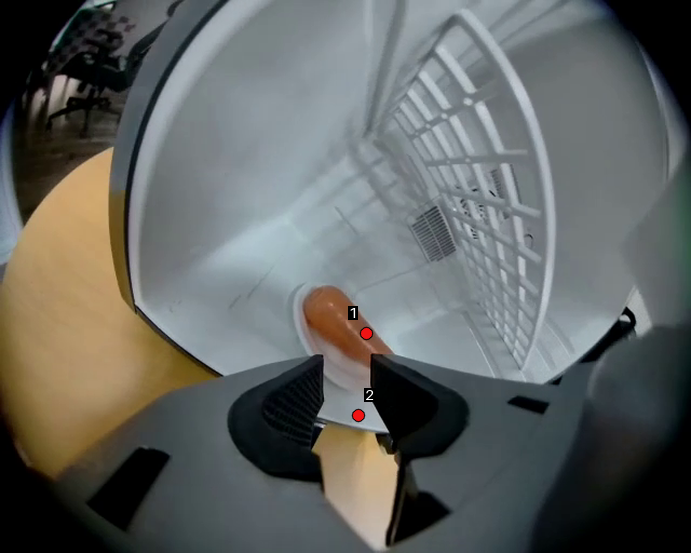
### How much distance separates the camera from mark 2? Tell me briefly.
I'd say 16.1cm.

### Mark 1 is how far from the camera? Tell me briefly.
Maybe 16.8cm.

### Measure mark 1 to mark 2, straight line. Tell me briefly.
Around 10.7cm.

